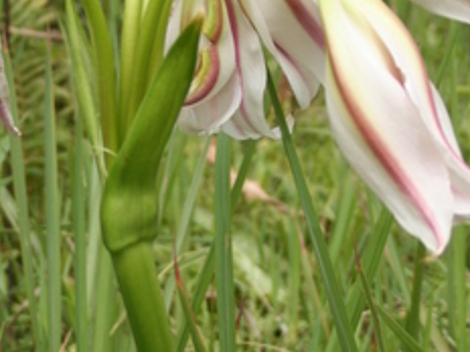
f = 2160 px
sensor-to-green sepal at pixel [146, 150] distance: 69 centimeters
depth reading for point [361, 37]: 66 centimeters
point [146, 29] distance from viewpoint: 70 centimeters
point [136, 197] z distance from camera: 70 centimeters
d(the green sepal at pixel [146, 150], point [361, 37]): 8 centimeters
